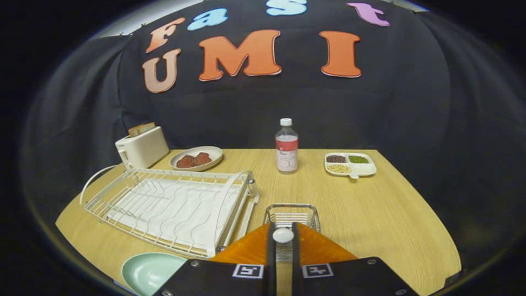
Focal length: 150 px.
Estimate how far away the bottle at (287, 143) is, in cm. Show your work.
Actual size ≈ 15.4 cm
Edge pixels: (287, 118), (287, 173)
Size in the image = 173 - 118 = 55 px
Distance = focal length × actual size / size in the image = 150 × 15.4 / 55 = 42.0 cm
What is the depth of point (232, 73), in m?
0.62
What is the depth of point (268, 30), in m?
0.53
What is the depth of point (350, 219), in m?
0.26
